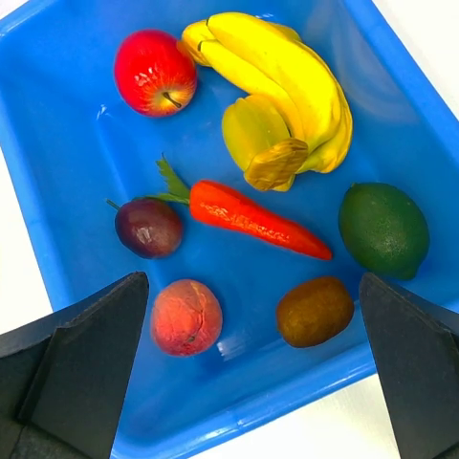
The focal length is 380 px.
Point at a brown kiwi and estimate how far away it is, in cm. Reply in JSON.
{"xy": [314, 311], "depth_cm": 29.6}
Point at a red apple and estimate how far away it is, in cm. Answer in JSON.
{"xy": [155, 72], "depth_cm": 34.9}
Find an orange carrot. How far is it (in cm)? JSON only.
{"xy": [257, 220], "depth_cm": 34.5}
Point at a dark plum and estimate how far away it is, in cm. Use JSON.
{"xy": [147, 228], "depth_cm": 34.4}
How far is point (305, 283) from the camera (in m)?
0.323
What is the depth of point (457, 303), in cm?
21.9
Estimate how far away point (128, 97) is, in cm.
36.6
